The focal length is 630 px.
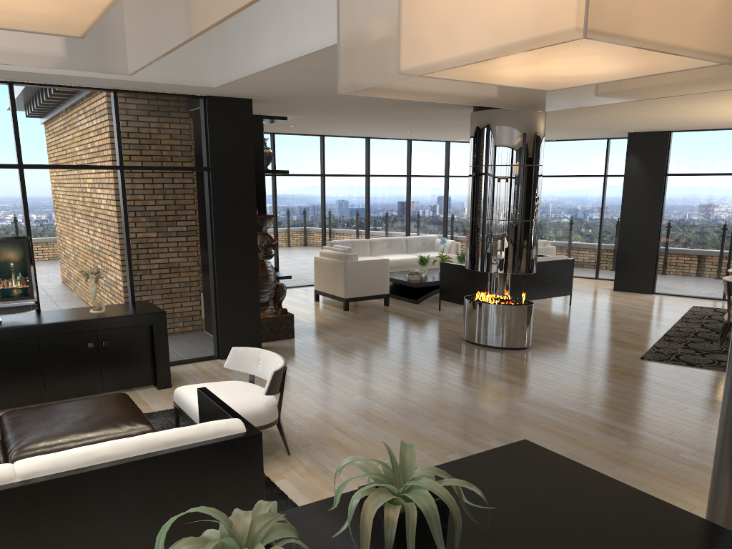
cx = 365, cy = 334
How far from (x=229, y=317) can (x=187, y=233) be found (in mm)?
990

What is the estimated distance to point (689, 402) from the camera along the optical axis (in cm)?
559

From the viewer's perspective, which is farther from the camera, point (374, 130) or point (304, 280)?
point (304, 280)

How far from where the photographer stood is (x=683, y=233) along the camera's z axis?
10.7 meters

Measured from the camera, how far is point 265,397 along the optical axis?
4396 millimetres

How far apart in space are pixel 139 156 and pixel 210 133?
2.41 feet

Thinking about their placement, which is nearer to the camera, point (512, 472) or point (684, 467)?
point (512, 472)

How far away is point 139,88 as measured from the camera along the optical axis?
19.2 feet

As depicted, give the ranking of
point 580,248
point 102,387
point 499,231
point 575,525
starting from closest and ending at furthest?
point 575,525 < point 102,387 < point 499,231 < point 580,248

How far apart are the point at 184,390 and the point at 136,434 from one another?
77cm

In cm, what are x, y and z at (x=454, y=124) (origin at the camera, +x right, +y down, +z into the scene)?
(131, -311, 929)

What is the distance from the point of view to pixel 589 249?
1278 cm

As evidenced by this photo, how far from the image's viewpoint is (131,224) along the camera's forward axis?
6.24 m

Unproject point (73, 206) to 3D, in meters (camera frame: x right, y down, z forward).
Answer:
(-2.74, -1.20, 5.93)

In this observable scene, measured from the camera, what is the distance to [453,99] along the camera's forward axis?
1.28 m

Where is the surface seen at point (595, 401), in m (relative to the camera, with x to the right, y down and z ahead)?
(2.05, 0.59, 5.62)

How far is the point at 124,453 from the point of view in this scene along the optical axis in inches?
106

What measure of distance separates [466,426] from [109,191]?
403 cm

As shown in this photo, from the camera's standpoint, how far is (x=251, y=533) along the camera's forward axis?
3.89 ft

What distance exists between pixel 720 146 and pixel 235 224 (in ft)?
26.4

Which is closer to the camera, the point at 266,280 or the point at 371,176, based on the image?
the point at 266,280

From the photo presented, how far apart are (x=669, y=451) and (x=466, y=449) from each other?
147 cm

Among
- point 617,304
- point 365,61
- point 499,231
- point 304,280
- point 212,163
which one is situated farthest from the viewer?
point 304,280
